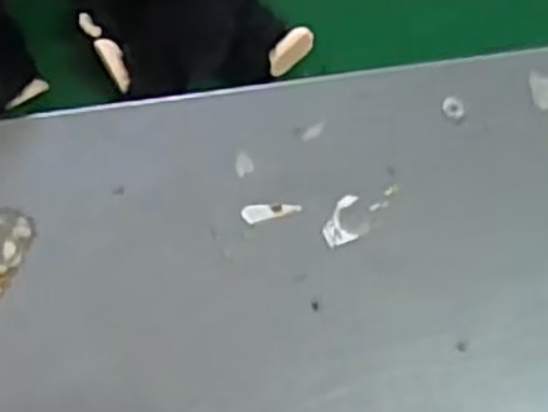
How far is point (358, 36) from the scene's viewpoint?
42.5 centimetres

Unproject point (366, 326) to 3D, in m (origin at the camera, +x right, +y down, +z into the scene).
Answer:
(0.035, 0.046, 0.347)

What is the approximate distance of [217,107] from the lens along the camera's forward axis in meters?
0.37

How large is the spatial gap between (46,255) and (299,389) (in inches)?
4.26

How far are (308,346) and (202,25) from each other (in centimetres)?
15.1

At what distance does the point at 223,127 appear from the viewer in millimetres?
370

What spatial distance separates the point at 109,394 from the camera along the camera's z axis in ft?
1.06

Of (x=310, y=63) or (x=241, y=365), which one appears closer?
(x=241, y=365)

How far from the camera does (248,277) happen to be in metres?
0.35

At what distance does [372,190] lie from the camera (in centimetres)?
37.0

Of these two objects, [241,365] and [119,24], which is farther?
[119,24]

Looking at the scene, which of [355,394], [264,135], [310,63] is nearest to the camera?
[355,394]

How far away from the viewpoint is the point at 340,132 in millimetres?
377

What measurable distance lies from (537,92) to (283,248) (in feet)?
0.45

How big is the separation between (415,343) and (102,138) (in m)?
0.15

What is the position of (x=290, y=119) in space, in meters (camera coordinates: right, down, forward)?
(0.007, -0.037, 0.376)

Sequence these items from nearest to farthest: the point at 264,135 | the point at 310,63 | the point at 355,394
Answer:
the point at 355,394
the point at 264,135
the point at 310,63

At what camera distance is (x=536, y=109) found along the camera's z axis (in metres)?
0.39

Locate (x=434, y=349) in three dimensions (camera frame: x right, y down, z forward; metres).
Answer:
(0.060, 0.054, 0.347)

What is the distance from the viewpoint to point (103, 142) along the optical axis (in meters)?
0.36

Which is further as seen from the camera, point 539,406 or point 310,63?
point 310,63

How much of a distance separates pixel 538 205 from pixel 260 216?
115mm

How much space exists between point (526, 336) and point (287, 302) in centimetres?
9.2
